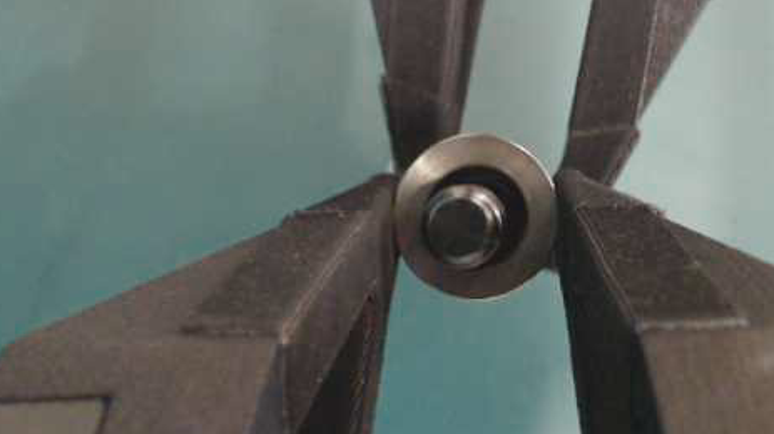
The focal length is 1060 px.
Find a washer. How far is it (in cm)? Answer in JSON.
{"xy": [475, 279], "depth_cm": 15.2}
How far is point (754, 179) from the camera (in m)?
0.27
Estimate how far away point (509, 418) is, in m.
0.22
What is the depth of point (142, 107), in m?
0.24
